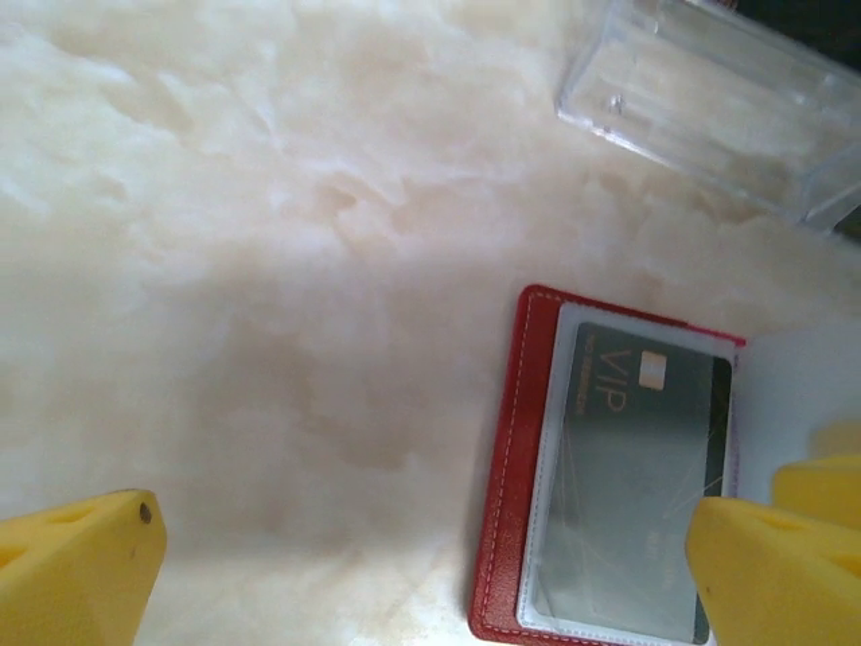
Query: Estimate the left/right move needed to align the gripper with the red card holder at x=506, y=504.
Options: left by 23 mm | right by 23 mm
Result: right by 23 mm
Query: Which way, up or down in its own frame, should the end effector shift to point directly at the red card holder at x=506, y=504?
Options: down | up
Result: down
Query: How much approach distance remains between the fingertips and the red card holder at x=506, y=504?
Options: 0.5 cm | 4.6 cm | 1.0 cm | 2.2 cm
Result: 4.6 cm
